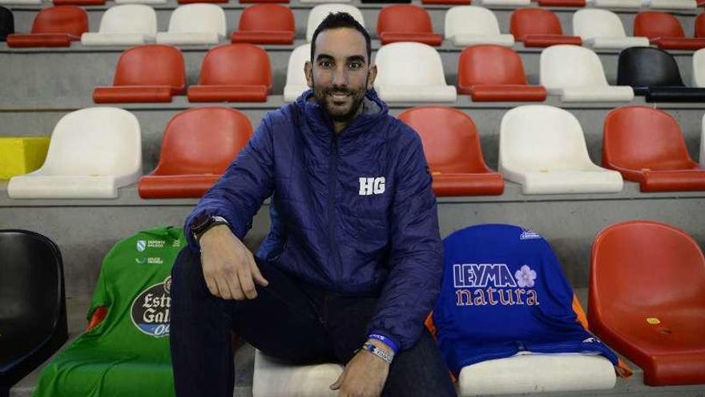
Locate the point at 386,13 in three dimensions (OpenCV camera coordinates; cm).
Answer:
(21, -114, 302)

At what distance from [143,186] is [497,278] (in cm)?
100

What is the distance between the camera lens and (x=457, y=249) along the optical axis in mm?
1147

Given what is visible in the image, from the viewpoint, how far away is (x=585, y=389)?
3.12 feet

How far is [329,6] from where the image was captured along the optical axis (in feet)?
9.25

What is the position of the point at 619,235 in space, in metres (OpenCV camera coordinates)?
(0.66, 0.09, 1.21)

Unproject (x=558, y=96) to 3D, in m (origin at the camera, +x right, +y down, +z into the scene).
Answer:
(0.83, -0.41, 1.98)

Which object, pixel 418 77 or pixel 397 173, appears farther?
pixel 418 77

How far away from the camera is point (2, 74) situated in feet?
7.95

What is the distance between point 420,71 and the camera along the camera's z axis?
2.18 m

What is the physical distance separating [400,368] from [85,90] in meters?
2.36

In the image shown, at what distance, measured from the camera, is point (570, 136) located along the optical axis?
5.71 ft

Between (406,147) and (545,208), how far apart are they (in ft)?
2.53

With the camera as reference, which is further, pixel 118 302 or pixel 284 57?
pixel 284 57

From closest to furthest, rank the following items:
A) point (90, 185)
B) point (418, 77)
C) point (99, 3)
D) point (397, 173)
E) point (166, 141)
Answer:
1. point (397, 173)
2. point (90, 185)
3. point (166, 141)
4. point (418, 77)
5. point (99, 3)

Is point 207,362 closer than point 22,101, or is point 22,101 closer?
point 207,362

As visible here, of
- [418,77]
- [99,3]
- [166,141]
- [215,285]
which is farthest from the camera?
[99,3]

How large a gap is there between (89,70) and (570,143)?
7.42ft

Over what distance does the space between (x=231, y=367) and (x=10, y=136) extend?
5.49ft

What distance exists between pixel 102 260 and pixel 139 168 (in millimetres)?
313

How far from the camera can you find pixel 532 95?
6.35 feet

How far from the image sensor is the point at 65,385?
942mm

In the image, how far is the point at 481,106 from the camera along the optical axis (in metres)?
1.92
